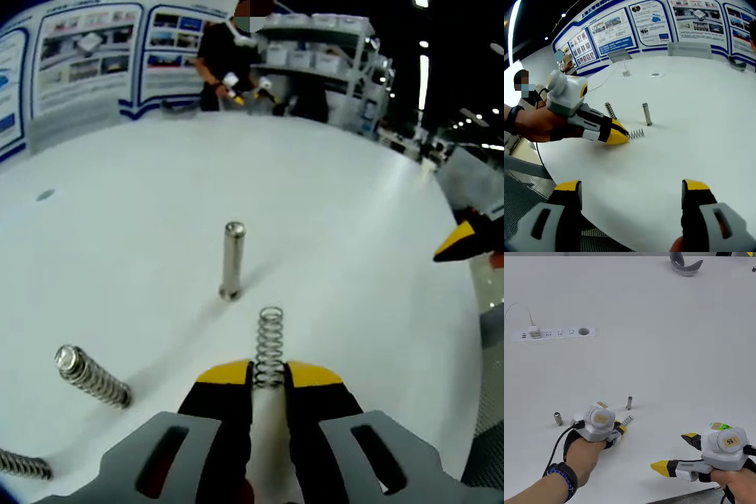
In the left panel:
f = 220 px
How wide does the spring seen at (269, 340) measure?
1.7cm
